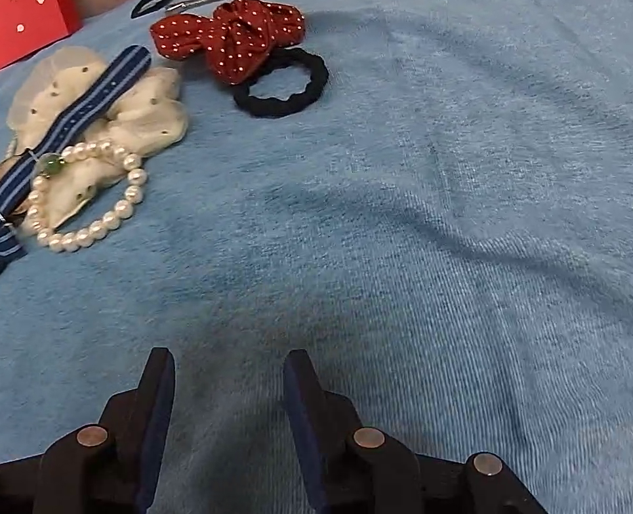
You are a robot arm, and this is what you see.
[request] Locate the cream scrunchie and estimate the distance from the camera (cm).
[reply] (141, 110), 19.6 cm
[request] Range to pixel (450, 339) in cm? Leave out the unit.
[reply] 12.7
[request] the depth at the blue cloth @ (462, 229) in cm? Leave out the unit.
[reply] 14.7
